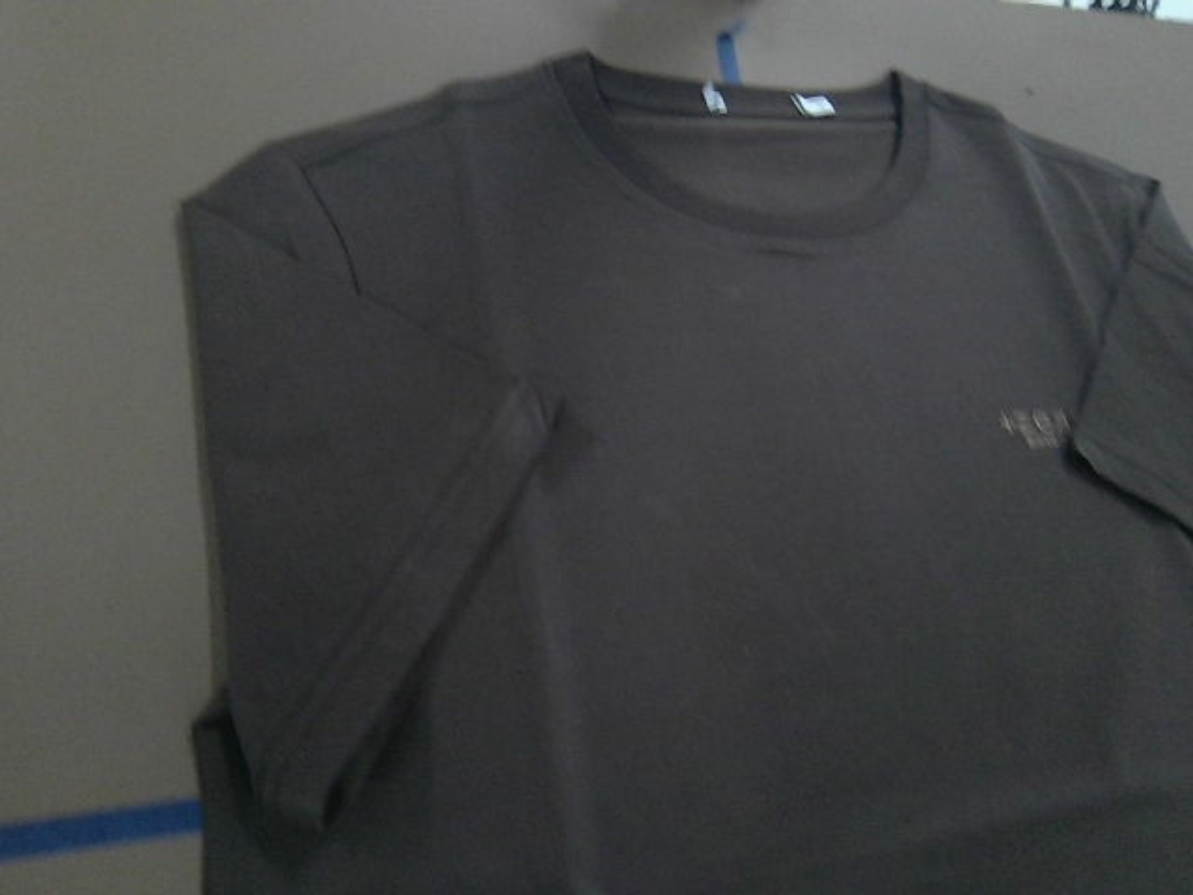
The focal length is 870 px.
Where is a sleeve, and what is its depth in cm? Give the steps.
Position in the image: (370, 448)
Endpoints: (211, 502), (529, 474)
Apparent size = √((529 − 211)² + (502 − 474)²) = 319 px
Actual size ≈ 10.7 cm
Depth = focal length × actual size ÷ apparent size = 870 × 10.7 ÷ 319 = 29.2 cm
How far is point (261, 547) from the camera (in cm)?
28.4
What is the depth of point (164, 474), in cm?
28.7
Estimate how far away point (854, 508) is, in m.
0.342
